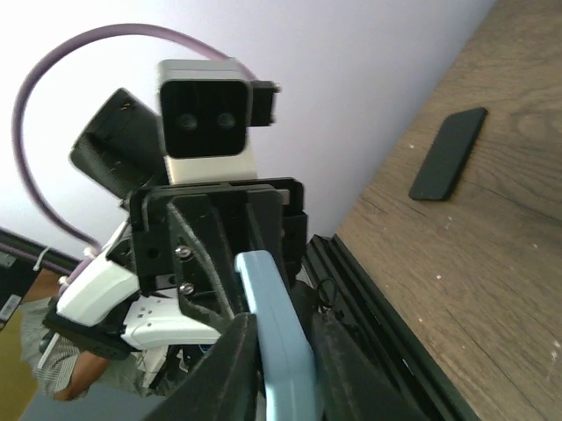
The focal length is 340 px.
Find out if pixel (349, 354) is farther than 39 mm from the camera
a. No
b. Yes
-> b
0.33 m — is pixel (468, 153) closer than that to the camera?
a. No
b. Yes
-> a
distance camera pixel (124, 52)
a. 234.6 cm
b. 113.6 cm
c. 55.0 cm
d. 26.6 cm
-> c
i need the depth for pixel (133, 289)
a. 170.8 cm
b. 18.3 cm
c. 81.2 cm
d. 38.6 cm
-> d
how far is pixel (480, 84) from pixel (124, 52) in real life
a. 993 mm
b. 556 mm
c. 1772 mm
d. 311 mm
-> b
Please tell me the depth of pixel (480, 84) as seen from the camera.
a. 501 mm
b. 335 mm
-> a
